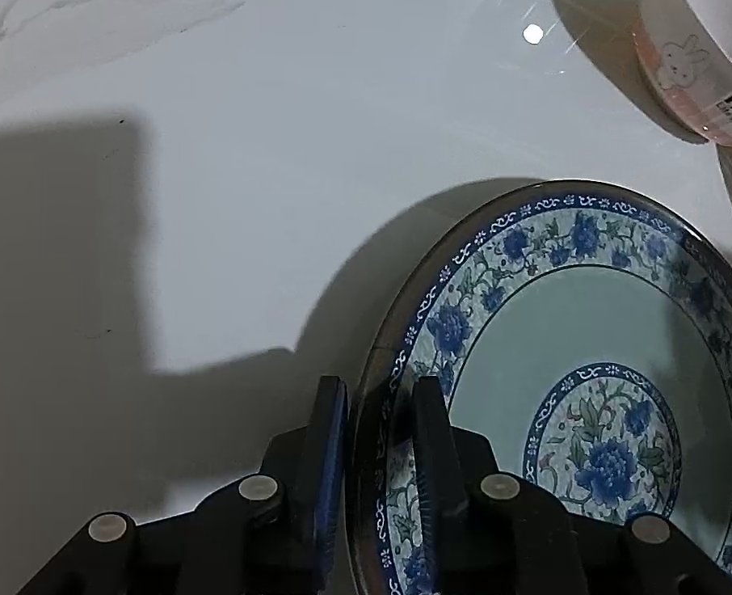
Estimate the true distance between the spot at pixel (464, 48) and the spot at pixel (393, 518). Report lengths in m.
0.180 metres.

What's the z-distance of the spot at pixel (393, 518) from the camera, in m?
0.112 metres.

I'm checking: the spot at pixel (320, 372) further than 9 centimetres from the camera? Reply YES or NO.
YES.

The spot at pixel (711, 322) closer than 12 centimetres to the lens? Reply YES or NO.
NO.

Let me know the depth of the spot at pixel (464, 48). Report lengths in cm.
19.0 centimetres.

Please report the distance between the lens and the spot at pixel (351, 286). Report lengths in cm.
15.1 centimetres.

